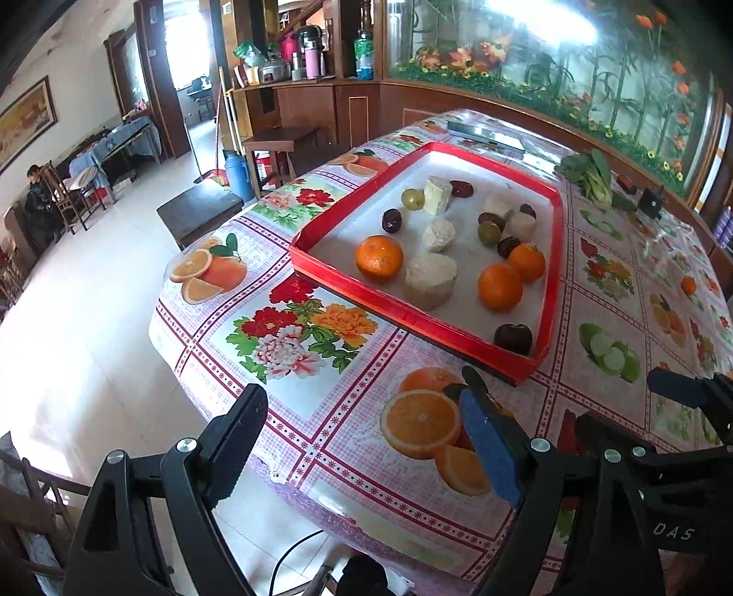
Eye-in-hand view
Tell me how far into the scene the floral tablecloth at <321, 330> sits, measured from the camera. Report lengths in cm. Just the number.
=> 19.5
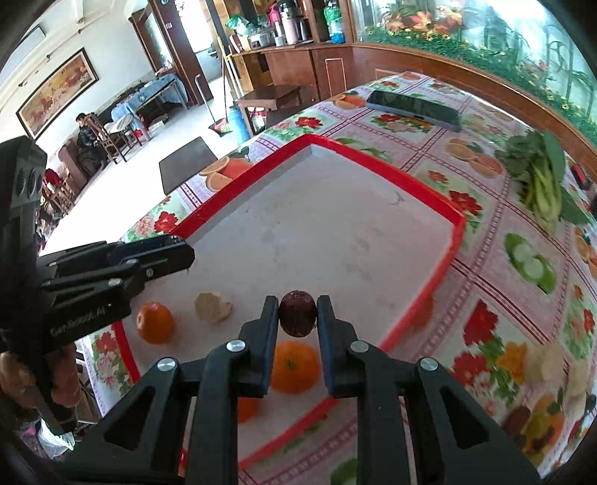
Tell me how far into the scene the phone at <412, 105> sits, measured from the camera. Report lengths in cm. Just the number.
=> 29.4
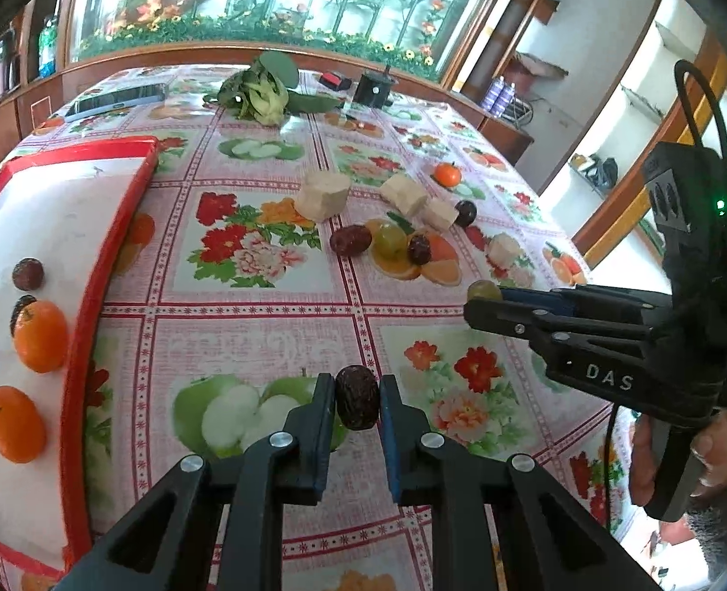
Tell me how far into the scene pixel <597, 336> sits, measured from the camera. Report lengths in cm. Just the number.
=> 9.5
